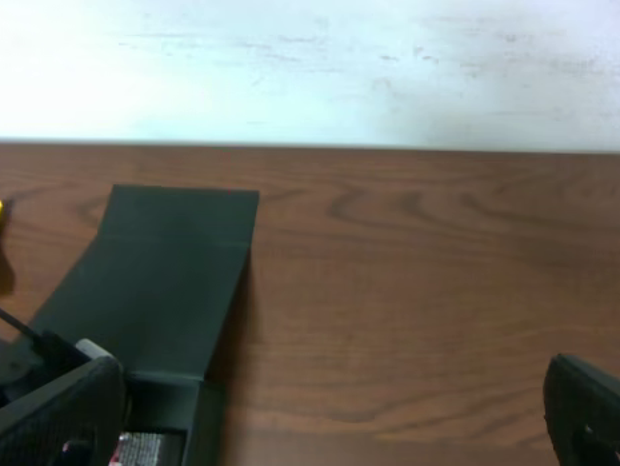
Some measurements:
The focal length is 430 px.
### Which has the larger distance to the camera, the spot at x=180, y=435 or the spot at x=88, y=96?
Looks like the spot at x=88, y=96.

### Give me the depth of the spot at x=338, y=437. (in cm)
44.0 centimeters or so.

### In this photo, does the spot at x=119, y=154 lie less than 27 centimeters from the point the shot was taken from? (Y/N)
N

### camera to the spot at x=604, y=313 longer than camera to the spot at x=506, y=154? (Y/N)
N

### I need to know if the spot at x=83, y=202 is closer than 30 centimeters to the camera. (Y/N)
N

